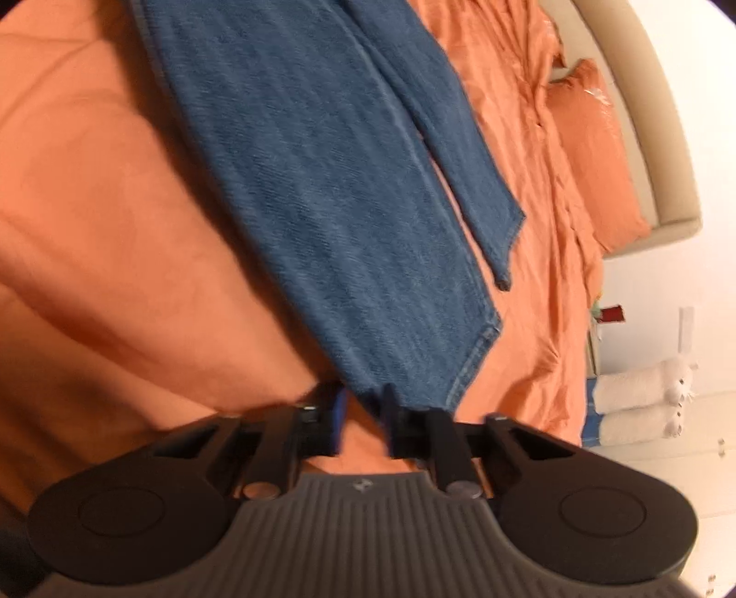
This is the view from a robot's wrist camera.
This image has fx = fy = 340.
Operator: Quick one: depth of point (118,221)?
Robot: About 8.9 cm.
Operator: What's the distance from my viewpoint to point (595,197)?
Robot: About 88.2 cm.
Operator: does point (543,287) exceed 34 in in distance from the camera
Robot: Nope.
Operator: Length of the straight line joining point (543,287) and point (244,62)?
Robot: About 44.6 cm.
